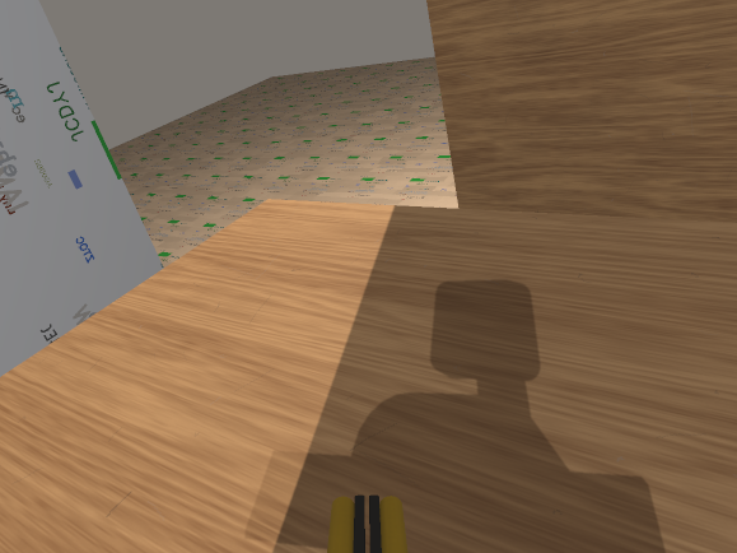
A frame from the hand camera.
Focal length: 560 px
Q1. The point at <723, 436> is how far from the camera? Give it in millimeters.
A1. Approximately 156 millimeters.

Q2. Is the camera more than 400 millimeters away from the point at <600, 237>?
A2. No.

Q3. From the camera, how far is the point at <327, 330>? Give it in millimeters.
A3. The depth is 244 millimeters.

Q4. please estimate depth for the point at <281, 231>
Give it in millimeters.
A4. Its depth is about 350 millimeters.

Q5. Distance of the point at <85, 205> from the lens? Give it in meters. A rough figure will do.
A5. It's about 0.50 meters away.

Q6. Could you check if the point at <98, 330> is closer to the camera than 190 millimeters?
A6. No.

